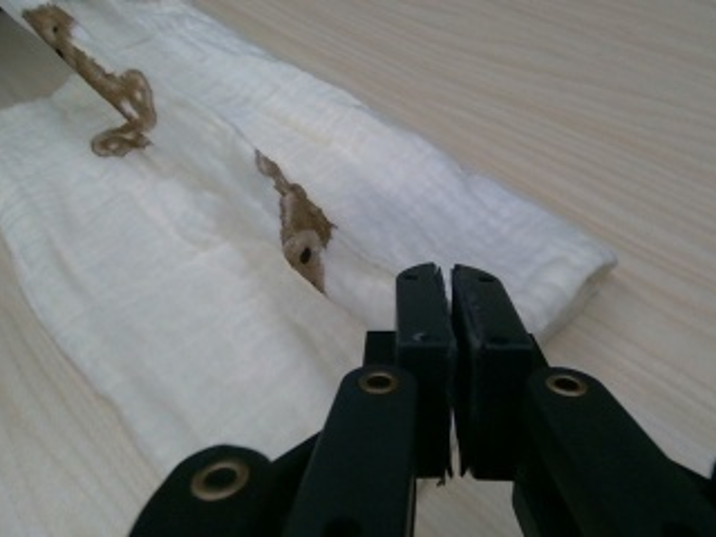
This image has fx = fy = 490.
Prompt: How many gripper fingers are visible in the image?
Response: Two gripper fingers are visible.

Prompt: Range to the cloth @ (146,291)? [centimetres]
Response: 20.0 centimetres

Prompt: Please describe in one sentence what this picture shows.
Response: A black two-fingered gripper is positioned above a folded white cloth with brown decorative patterns, which lies on a light wood-grain surface.

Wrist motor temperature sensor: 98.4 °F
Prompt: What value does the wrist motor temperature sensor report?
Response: 98.4 °F

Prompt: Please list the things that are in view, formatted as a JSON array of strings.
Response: ["black gripper", "white cloth with brown patterns", "light wood-grain surface"]

